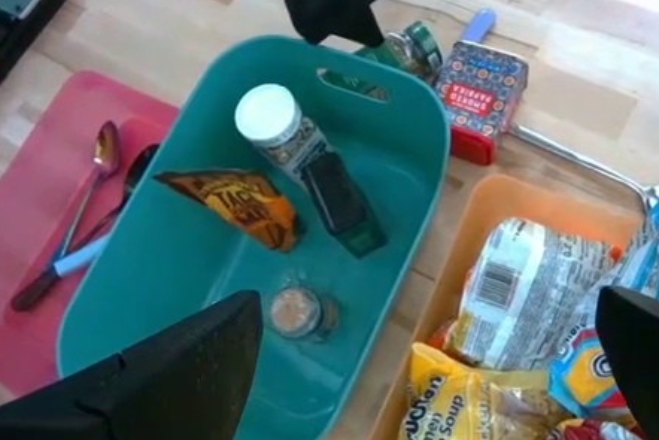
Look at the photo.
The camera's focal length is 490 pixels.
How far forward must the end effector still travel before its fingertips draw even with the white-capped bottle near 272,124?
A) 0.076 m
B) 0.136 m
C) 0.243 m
C
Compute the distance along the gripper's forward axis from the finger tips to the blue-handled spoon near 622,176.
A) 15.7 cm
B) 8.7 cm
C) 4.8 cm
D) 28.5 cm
D
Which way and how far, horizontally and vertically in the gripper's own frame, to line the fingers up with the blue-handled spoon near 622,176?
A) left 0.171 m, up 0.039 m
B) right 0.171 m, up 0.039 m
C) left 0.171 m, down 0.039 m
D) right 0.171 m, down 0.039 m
D
